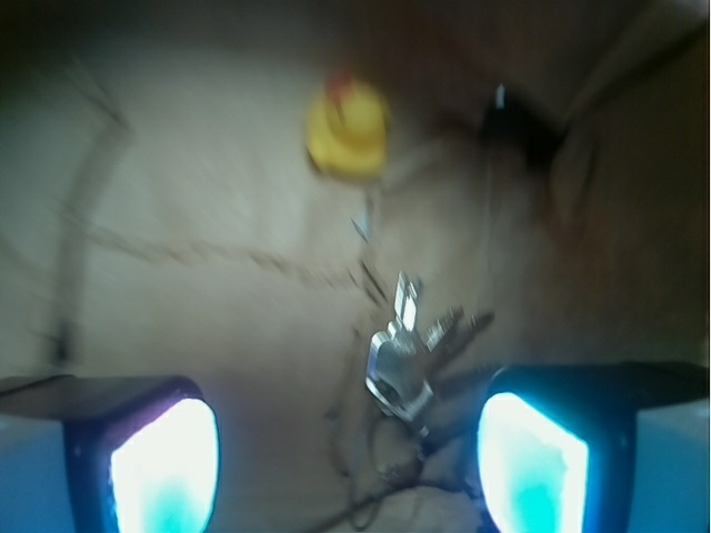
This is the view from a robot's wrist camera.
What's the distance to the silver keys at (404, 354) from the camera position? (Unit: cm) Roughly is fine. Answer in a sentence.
It's 15 cm away.
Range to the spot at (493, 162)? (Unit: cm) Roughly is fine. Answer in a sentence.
I'd say 15 cm.
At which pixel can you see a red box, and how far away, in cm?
I don't see the red box anywhere in the frame.
